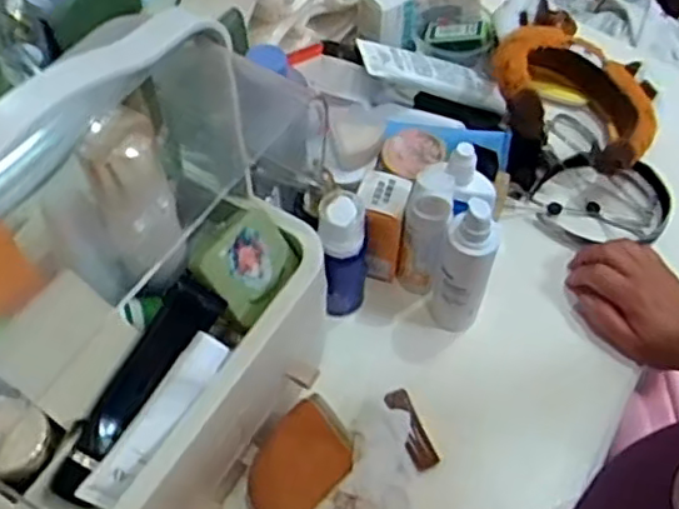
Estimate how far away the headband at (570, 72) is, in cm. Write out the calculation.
Edges: (501, 39), (639, 159)
Actual span ~ 19.0 cm
Span in pixels = sqrt((639 - 501)**2 + (159 - 39)**2) = 183 px
Focal length ~ 770 px
Distance from the camera = focal length * actual span / span in pixels = 770 * 19.0 / 183 = 79.9 cm
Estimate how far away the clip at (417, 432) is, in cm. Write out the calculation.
Edges: (392, 390), (431, 468)
Actual span ~ 7.0 cm
Span in pixels = sqrt((431 - 392)**2 + (468 - 390)**2) = 87 px
Distance from the camera = focal length * actual span / span in pixels = 770 * 7.0 / 87 = 62.0 cm
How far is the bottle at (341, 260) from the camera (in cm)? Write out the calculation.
Edges: (341, 189), (343, 316)
Actual span ~ 10.5 cm
Span in pixels = sqrt((343 - 341)**2 + (316 - 189)**2) = 127 px
Distance from the camera = focal length * actual span / span in pixels = 770 * 10.5 / 127 = 63.7 cm
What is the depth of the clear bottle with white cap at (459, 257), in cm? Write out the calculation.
Edges: (484, 200), (445, 330)
Actual span ~ 11.2 cm
Span in pixels = sqrt((484 - 445)**2 + (330 - 200)**2) = 136 px
Distance from the camera = focal length * actual span / span in pixels = 770 * 11.2 / 136 = 63.4 cm
